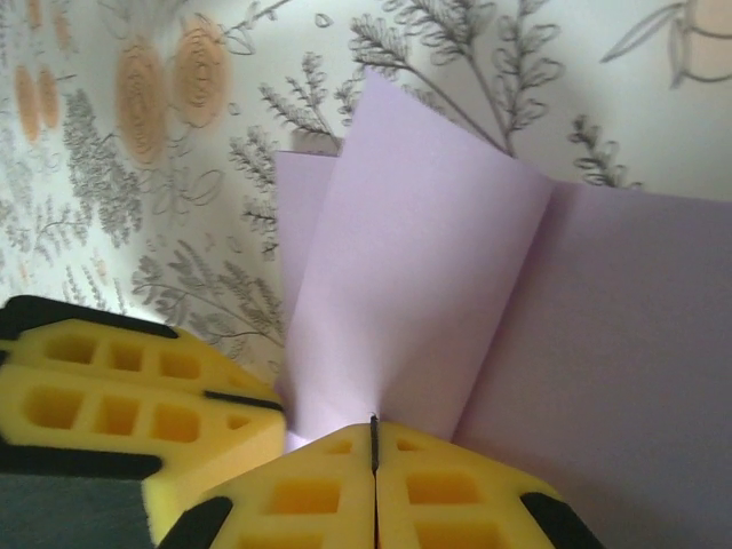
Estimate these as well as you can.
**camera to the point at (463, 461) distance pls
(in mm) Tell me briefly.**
Measured from the camera, the point at (463, 461) is 72mm away.

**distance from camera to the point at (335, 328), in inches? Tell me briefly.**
The camera is separated from the point at (335, 328) by 4.1in.

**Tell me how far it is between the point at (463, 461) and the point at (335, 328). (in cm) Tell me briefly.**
The distance from the point at (463, 461) to the point at (335, 328) is 4.2cm.

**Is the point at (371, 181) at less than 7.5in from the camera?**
yes

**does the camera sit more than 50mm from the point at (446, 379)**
yes

